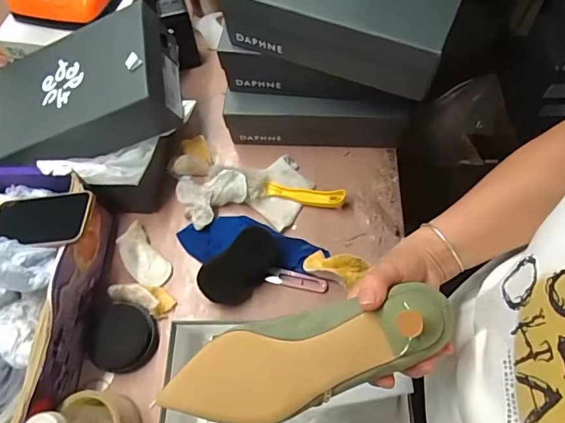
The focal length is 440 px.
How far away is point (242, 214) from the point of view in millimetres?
736

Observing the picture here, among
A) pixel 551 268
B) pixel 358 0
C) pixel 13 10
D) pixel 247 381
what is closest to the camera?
pixel 551 268

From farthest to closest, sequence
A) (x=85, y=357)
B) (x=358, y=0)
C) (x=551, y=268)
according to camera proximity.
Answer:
1. (x=85, y=357)
2. (x=358, y=0)
3. (x=551, y=268)

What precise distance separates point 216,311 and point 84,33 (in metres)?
0.47

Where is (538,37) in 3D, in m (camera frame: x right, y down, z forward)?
(0.498, -0.338, 0.823)

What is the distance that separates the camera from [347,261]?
0.65 meters

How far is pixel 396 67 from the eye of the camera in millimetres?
520

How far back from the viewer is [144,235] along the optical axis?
0.71 metres

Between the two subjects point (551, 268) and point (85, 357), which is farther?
point (85, 357)

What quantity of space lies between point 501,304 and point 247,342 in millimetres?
199

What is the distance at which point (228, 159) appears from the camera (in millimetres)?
788

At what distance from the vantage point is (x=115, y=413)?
54.5 centimetres

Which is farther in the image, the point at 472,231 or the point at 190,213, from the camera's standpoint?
the point at 190,213

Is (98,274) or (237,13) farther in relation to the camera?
(98,274)

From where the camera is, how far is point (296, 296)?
26.25 inches

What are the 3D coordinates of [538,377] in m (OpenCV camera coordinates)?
(0.161, 0.104, 0.278)

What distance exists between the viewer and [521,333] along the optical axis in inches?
11.81

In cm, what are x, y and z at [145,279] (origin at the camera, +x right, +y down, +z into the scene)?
(-20.8, 10.3, 67.4)

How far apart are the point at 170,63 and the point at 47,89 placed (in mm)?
191

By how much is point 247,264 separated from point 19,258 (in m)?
0.29

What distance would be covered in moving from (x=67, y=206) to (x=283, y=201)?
318mm

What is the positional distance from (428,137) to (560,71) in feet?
1.05

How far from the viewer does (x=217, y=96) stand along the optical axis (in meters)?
0.84
